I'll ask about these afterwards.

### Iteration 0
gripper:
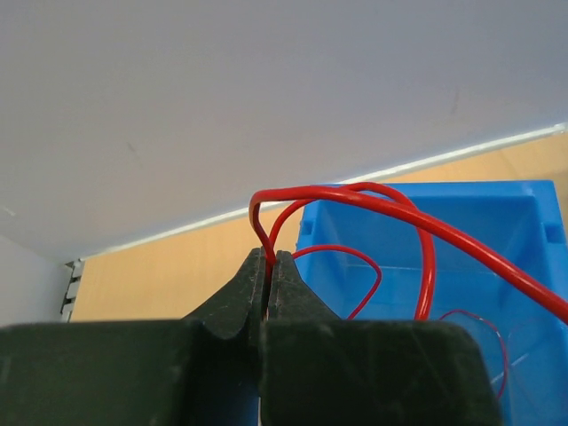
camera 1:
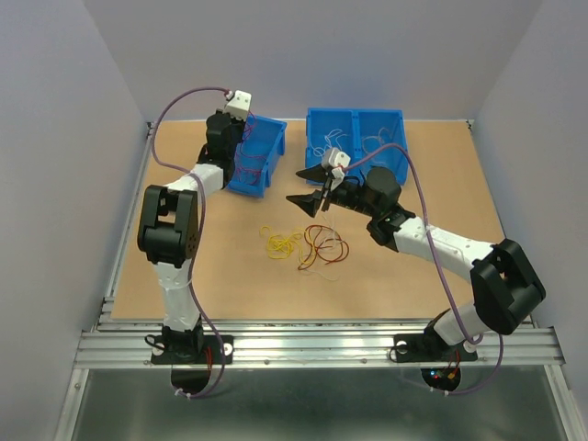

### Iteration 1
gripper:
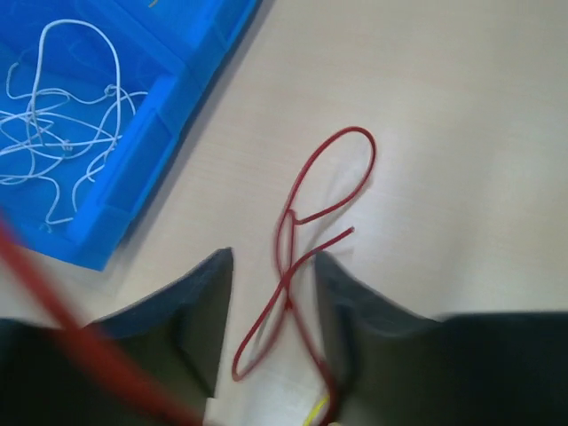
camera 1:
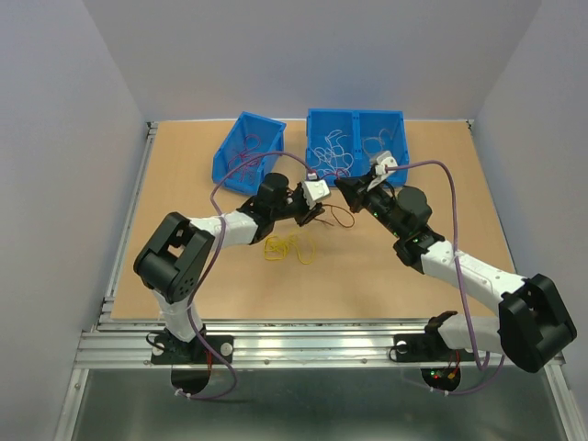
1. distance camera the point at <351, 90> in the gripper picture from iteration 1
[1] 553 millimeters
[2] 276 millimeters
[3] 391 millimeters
2
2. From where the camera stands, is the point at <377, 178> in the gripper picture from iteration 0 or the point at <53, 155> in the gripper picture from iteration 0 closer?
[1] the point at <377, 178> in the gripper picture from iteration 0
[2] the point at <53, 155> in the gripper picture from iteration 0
2
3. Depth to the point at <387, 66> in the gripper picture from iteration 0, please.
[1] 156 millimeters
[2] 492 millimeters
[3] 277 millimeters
3
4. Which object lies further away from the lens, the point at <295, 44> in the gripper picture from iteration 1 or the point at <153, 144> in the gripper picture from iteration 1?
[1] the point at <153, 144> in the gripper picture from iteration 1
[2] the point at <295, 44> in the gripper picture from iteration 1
2
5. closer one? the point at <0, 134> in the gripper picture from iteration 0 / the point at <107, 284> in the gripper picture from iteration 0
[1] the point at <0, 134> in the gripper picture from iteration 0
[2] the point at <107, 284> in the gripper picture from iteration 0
1
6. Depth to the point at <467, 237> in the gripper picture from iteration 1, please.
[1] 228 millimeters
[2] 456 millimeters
1
